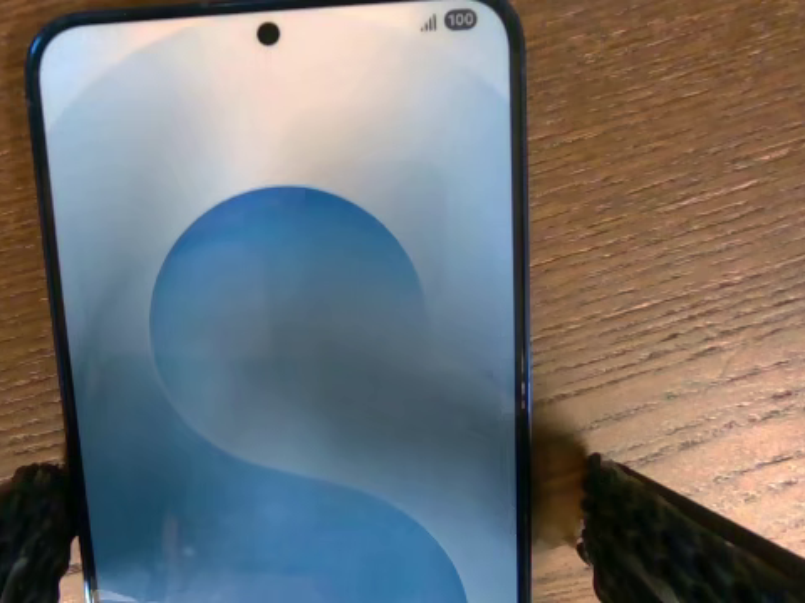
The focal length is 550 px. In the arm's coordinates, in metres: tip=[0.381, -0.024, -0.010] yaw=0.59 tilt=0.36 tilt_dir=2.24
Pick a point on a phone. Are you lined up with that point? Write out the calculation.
Phone: at (282, 143)
Going straight down, the gripper lands at: (327, 494)
Error right in the image ≈ -0.007 m
Error up in the image ≈ 0.059 m
Image right, in the arm's axes = (cos(yaw), sin(yaw)) = (cos(0.59), sin(0.59)) = (0.831, 0.556)
Image up, in the arm's axes = (-sin(yaw), cos(yaw)) = (-0.556, 0.831)
Move = error right · image right + error up · image up = -0.007 · (0.831, 0.556) + 0.059 · (-0.556, 0.831) = (-0.039, 0.045) m
Target = tip + move = (0.381, -0.024) + (-0.039, 0.045) = (0.342, 0.021) m
Distance to move = √((-0.039)² + 0.045²) = 0.060 m
Lined up (within 0.02 m)? 0.060 ≥ 0.02, so no
